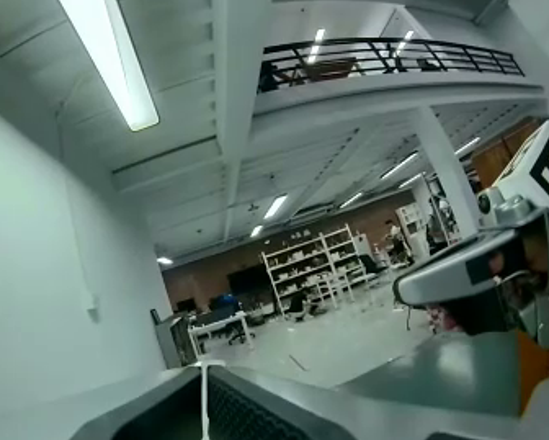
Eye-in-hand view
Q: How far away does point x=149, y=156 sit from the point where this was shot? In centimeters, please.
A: 209.4 centimeters.
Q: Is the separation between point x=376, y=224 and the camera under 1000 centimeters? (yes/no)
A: Yes.
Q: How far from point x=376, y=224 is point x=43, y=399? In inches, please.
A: 239.2 inches.
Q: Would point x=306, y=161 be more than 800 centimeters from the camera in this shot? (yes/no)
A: No.
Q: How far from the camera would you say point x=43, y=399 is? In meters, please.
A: 0.416 meters.
